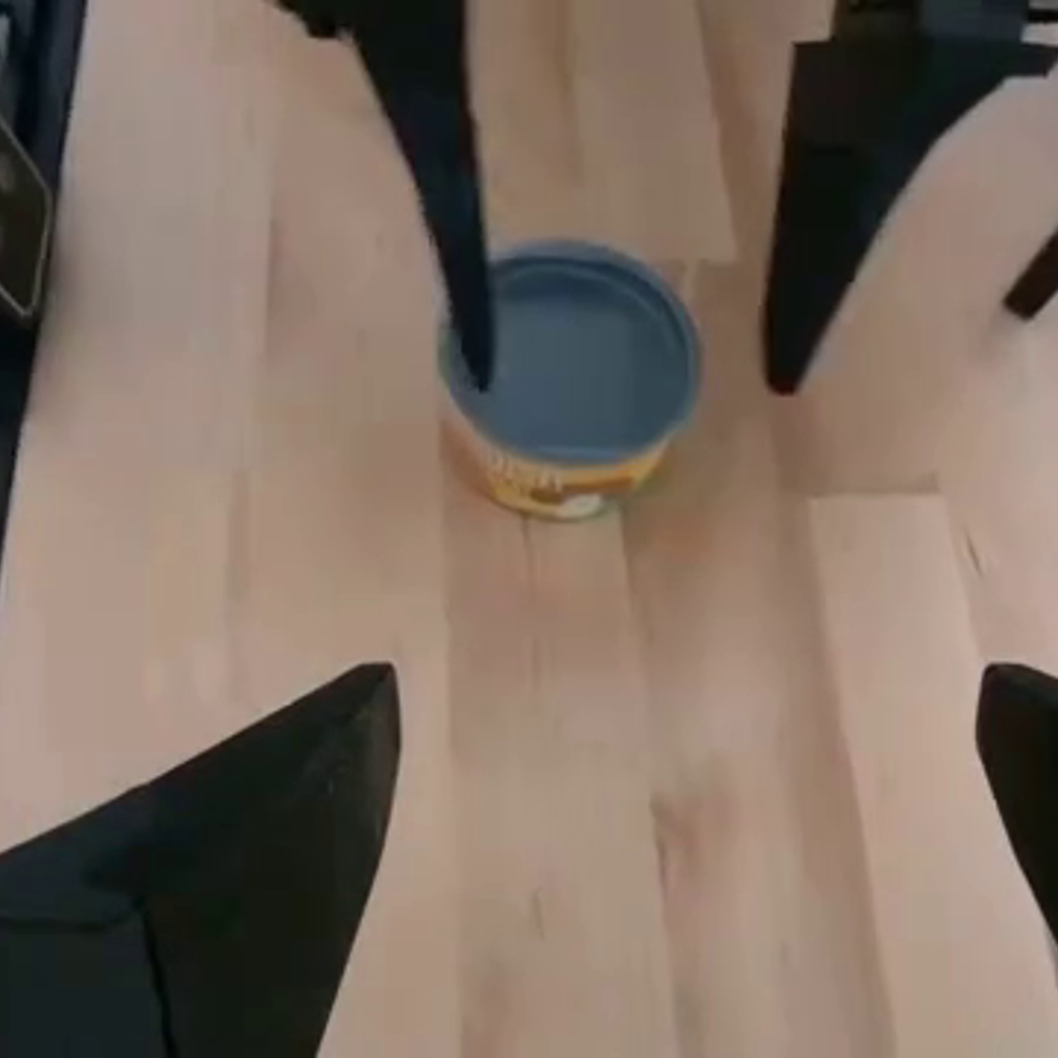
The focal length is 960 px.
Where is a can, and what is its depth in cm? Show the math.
Position in the image: (556, 436)
Edge pixels: (480, 489), (647, 270)
Size in the image = √((647 − 480)² + (489 − 270)²) = 275 px
Real size ≈ 6.9 cm
Distance = focal length × real size / size in the image = 960 × 6.9 / 275 = 24.1 cm
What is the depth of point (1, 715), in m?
0.209
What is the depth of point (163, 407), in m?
0.244
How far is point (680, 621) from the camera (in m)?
0.243
